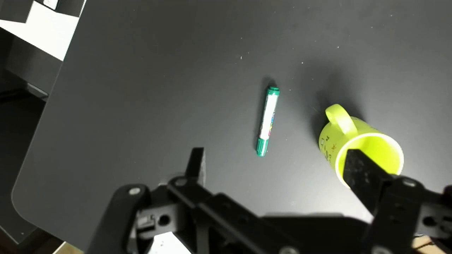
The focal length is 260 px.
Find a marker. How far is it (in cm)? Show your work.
Position in the image: (268, 120)
Edges: (260, 156), (274, 86)
Apparent size = sqrt((274 - 260)**2 + (156 - 86)**2) = 71 px
Real size ~ 11.9 cm
Distance = focal length * real size / apparent size = 260 * 11.9 / 71 = 43.6 cm
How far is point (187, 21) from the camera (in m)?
0.400
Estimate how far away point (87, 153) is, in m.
0.486
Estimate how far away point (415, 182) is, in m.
0.115
